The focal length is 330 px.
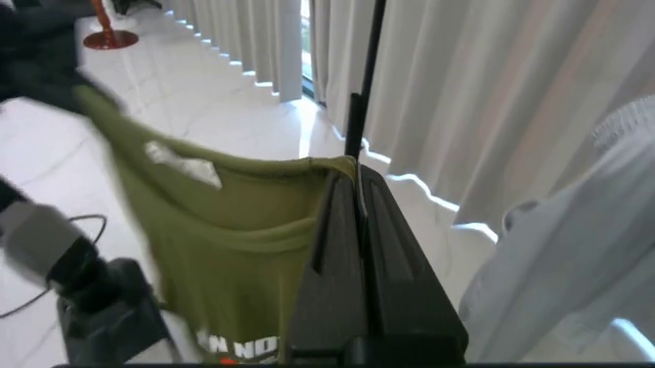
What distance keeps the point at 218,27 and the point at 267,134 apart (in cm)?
118.2

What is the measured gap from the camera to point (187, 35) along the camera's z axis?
2952 millimetres

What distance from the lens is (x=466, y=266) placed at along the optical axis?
131.8 centimetres

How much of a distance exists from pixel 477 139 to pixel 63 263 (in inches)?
52.09

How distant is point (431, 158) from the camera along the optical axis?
1.542 meters

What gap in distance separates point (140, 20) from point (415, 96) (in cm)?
305.1

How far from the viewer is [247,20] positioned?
2146 millimetres

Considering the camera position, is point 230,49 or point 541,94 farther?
point 230,49

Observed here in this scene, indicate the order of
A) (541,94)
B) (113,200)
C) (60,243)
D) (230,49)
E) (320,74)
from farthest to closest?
1. (230,49)
2. (320,74)
3. (113,200)
4. (541,94)
5. (60,243)

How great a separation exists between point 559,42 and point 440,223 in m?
0.806

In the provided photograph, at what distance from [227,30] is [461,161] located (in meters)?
1.920

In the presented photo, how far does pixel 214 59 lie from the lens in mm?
2602

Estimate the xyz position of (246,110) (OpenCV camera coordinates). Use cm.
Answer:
(-48.9, -45.6, 207.7)

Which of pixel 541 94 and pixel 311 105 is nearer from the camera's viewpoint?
pixel 541 94

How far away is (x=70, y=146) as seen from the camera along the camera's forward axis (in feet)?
5.658

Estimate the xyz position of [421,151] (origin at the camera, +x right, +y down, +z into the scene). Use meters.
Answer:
(0.463, -0.153, 1.590)

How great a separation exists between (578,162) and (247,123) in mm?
1609

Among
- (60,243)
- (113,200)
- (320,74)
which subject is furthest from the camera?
(320,74)

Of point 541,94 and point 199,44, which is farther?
point 199,44

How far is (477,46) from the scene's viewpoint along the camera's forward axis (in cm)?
115.5

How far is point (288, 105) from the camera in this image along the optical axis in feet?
7.018

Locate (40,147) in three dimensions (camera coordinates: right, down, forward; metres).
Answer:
(-1.489, -0.188, 1.721)

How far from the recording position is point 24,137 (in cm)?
178.8
